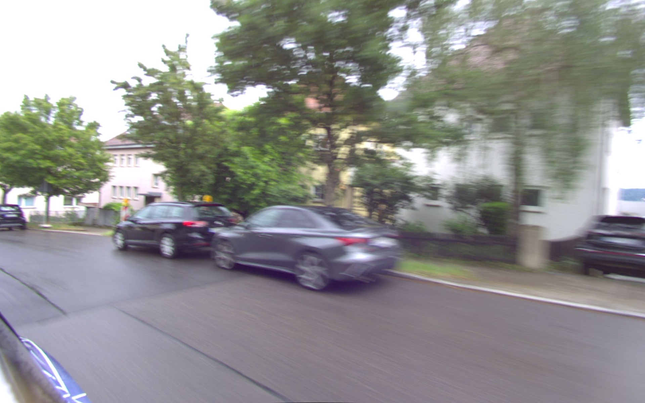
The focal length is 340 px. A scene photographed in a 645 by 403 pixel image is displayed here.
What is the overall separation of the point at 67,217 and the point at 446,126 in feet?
121

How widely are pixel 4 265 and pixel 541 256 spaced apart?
44.4ft

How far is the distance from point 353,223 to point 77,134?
80.1 feet

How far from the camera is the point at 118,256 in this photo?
1016 cm

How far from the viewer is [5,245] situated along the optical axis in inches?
490

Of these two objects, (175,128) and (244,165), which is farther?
(244,165)

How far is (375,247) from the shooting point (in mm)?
5478

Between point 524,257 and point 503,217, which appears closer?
point 524,257

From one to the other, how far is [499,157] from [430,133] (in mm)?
9134

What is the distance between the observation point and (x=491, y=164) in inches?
579

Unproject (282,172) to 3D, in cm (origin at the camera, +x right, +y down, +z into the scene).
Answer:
(-191, -147, 1817)

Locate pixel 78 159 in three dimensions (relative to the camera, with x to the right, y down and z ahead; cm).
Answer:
(-1501, -253, 2103)

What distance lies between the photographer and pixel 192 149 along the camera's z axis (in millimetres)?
15046

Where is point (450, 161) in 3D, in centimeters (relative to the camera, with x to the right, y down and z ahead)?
(637, -182, 1603)

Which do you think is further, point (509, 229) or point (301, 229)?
point (509, 229)

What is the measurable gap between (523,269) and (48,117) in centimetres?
2787

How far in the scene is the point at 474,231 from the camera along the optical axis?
467 inches

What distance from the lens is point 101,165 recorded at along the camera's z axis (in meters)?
22.1

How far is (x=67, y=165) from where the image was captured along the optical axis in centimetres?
2183

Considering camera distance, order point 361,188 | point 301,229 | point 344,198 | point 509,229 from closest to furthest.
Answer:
point 301,229 < point 509,229 < point 361,188 < point 344,198

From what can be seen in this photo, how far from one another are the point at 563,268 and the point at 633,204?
14.8 metres

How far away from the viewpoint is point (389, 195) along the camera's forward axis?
1658 cm

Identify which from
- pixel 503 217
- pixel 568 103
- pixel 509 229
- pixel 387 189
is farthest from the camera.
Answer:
pixel 387 189
